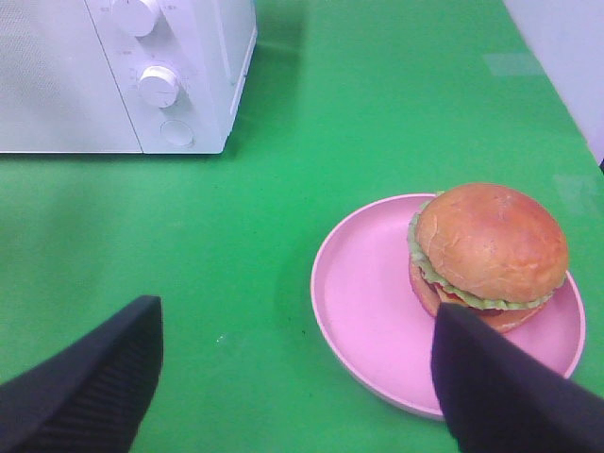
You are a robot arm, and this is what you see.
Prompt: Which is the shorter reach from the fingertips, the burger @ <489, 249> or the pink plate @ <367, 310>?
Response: burger

